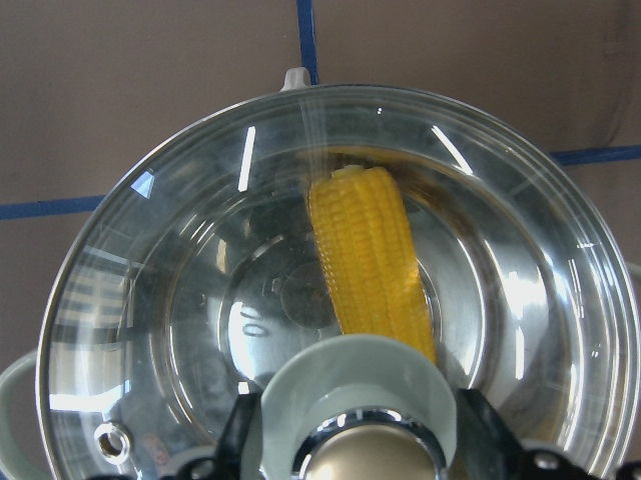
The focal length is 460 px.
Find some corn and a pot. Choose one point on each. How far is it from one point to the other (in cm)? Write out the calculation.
Corn: at (357, 212), depth ≈ 22.0 cm
Pot: at (190, 290), depth ≈ 24.2 cm
Offset in the image plane ≈ 9.4 cm
Depth offset = 24.2 - 22.0 = 2.2 cm
Total distance = √(offset in the image plane² + depth offset²) = √(9.4² + 2.2²) = 9.7 cm
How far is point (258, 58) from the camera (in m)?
0.30
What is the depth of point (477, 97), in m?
0.31
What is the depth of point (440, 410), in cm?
15.3
